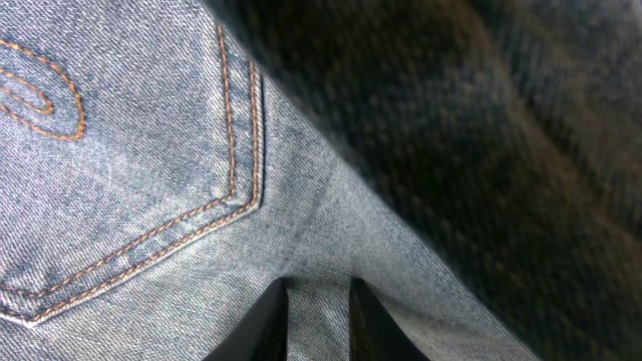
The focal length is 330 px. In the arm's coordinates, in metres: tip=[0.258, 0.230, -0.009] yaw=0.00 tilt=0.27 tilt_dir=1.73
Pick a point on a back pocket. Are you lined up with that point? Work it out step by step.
Back pocket: pixel (132, 124)
Spot straight below the gripper: (320, 280)
Offset right in the image ≈ -0.056 m
Offset up in the image ≈ 0.049 m
Image right, in the arm's axes = (cos(yaw), sin(yaw)) = (cos(0.00), sin(0.00)) = (1.000, 0.000)
Image up, in the arm's axes = (-sin(yaw), cos(yaw)) = (0.000, 1.000)
Move = offset right × image right + offset up × image up = -0.056 × (1.000, 0.000) + 0.049 × (0.000, 1.000) = (-0.056, 0.049) m
Target = tip + move = (0.258, 0.230) + (-0.056, 0.049) = (0.202, 0.279) m
Length of the move = √((-0.056)² + 0.049²) = 0.074 m
Lined up (within 0.02 m)? 0.074 ≥ 0.02, so no
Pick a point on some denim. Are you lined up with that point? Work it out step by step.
Denim: pixel (136, 50)
Spot straight below the gripper: (320, 280)
Offset right in the image ≈ -0.052 m
Offset up in the image ≈ 0.070 m
Image right, in the arm's axes = (cos(yaw), sin(yaw)) = (cos(0.00), sin(0.00)) = (1.000, 0.000)
Image up, in the arm's axes = (-sin(yaw), cos(yaw)) = (0.000, 1.000)
Move = offset right × image right + offset up × image up = -0.052 × (1.000, 0.000) + 0.070 × (0.000, 1.000) = (-0.052, 0.070) m
Target = tip + move = (0.258, 0.230) + (-0.052, 0.070) = (0.206, 0.300) m
Length of the move = √((-0.052)² + 0.070²) = 0.087 m
Lined up (within 0.02 m)? 0.087 ≥ 0.02, so no
